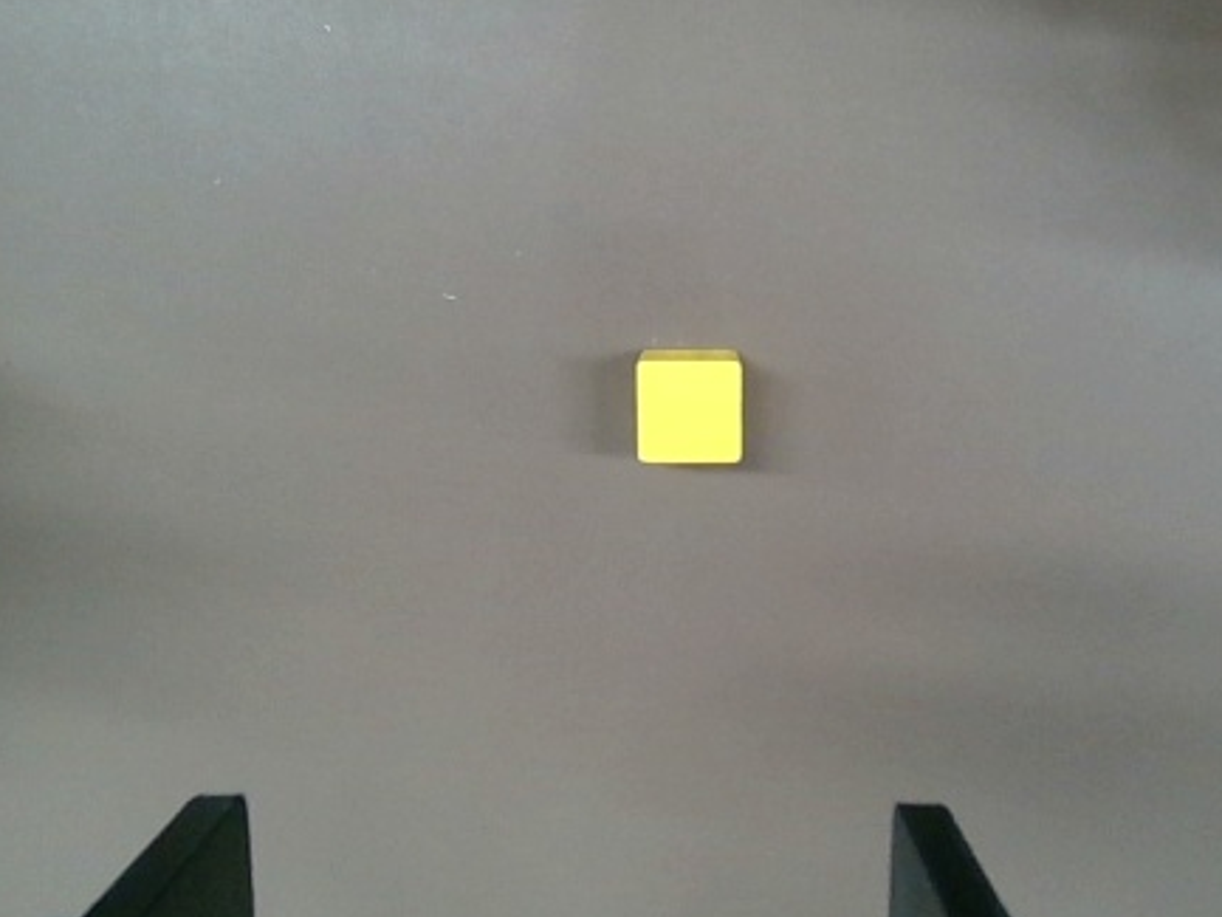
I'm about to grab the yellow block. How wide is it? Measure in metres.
Around 0.051m
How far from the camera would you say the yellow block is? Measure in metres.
Around 0.523m
